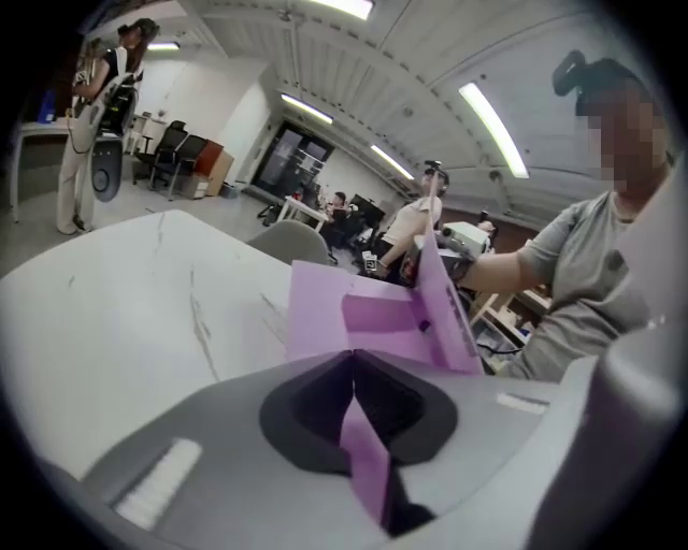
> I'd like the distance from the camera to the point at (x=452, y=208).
3.55m
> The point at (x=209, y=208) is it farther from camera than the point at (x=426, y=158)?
No
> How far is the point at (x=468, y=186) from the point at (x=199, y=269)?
4.20m
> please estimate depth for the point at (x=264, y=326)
0.21m
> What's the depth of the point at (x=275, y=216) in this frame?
2.82m
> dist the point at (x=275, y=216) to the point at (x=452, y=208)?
4.11m
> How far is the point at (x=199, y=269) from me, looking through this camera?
0.21m
